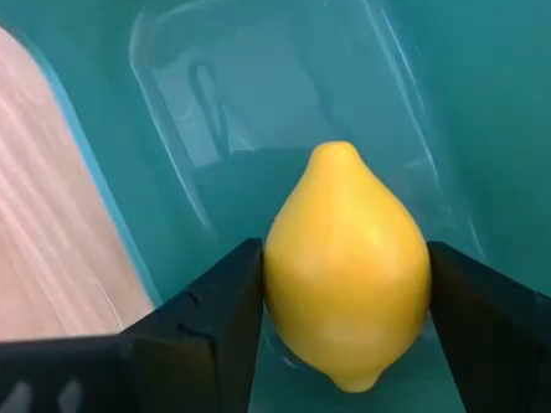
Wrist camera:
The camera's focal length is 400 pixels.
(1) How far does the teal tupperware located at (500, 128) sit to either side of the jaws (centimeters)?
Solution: 4 cm right.
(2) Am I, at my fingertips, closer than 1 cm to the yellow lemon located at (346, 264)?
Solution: No.
